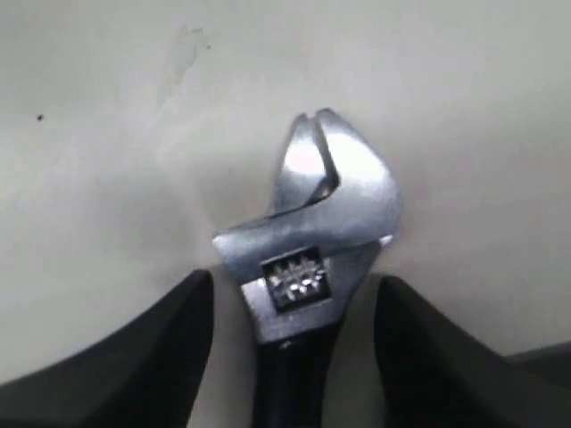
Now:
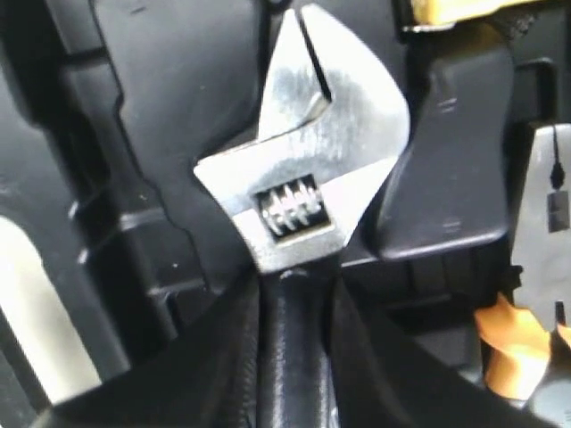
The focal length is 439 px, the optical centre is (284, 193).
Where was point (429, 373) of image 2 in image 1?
on the gripper
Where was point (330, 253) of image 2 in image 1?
moved
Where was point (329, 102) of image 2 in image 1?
moved
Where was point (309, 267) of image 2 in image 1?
moved
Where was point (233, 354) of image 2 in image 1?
on the gripper
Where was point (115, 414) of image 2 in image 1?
on the gripper
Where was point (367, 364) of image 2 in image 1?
on the gripper
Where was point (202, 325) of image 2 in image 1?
on the gripper
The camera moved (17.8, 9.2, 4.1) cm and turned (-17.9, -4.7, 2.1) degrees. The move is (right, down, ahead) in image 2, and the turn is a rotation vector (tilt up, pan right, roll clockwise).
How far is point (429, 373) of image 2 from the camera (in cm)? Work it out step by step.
Match in image 1: it moves with the camera, so can't triangulate
Estimated depth ≈ 7.1 cm
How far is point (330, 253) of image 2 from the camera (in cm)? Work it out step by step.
Match in image 1: it moved, so can't triangulate
Estimated depth ≈ 11.9 cm
